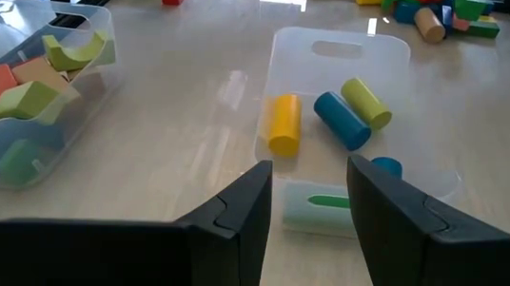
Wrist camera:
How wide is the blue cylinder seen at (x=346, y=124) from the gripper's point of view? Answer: 28 millimeters.
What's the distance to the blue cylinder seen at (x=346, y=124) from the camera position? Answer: 296 millimeters.
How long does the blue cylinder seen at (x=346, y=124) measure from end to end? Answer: 66 millimeters.
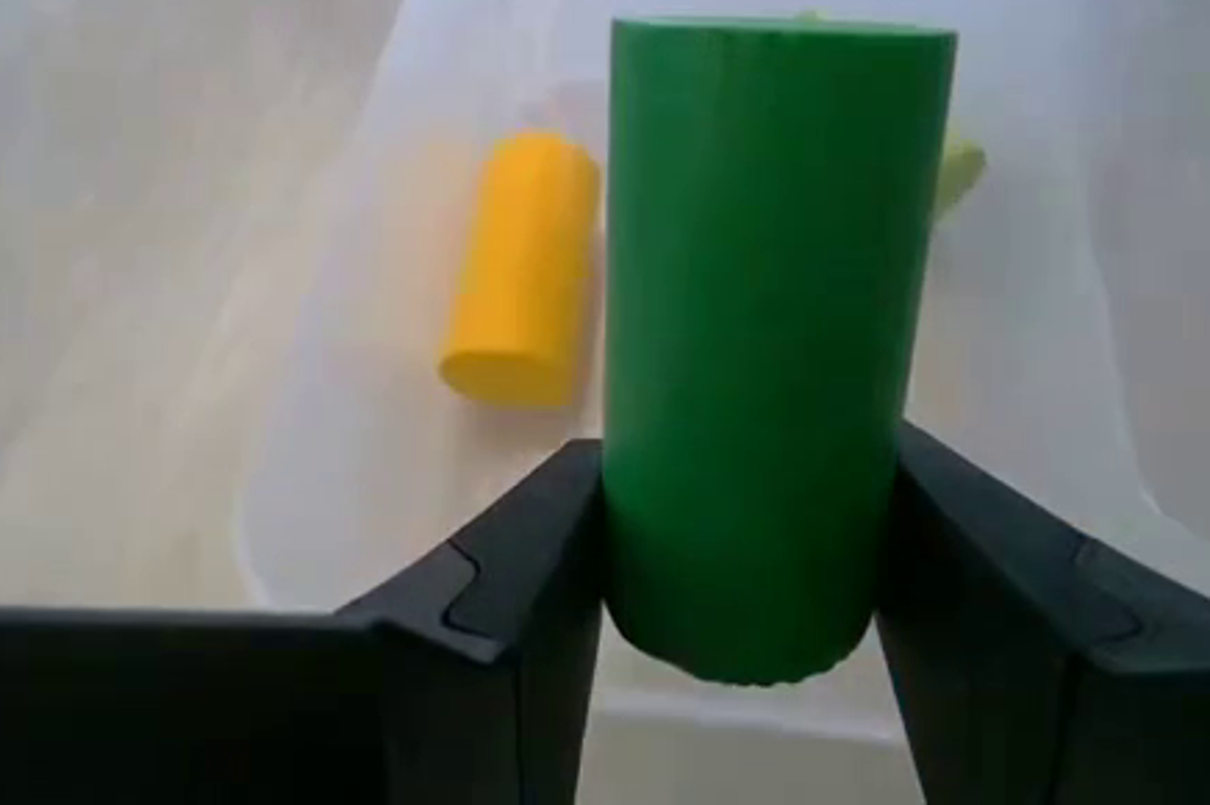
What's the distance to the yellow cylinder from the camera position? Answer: 193 millimeters.
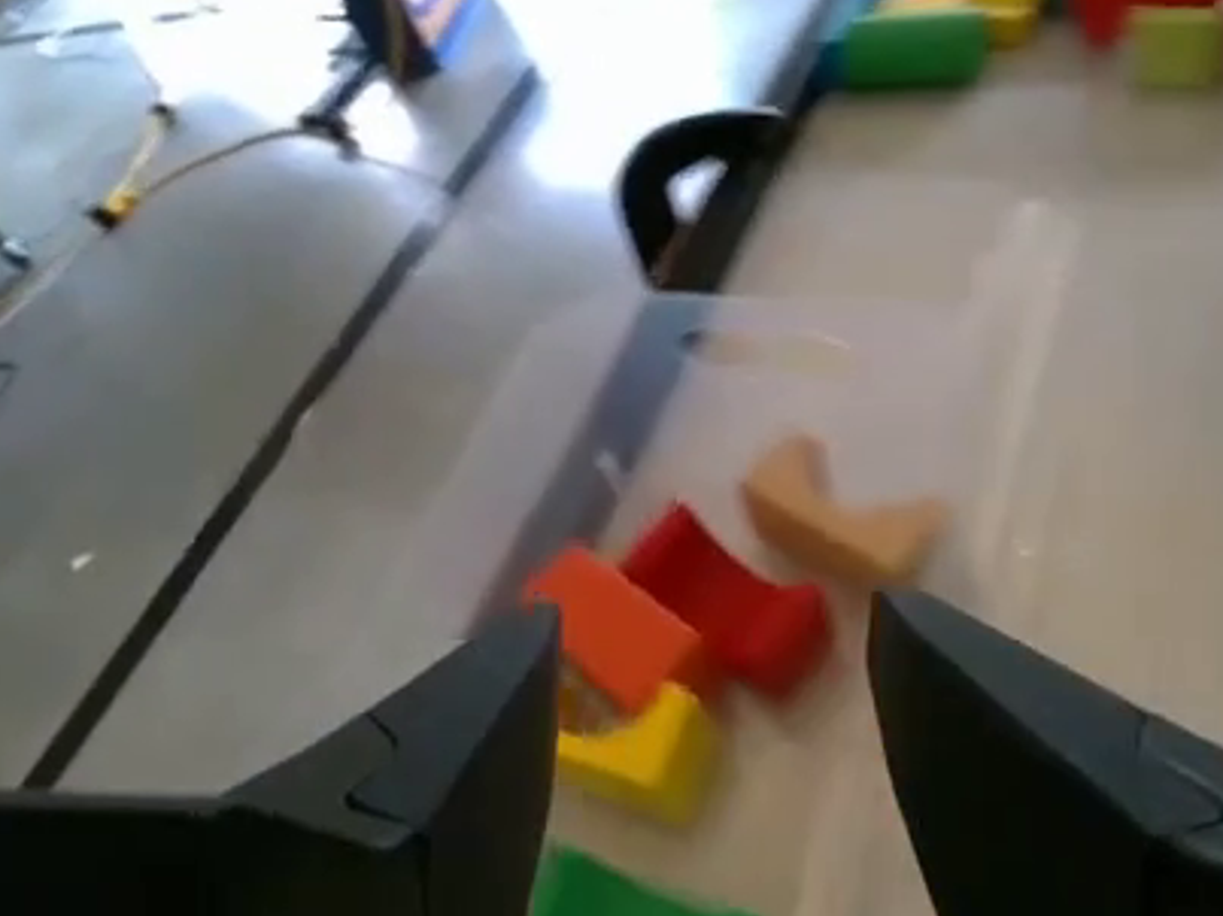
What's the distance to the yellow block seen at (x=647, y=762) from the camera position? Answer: 255 millimeters.
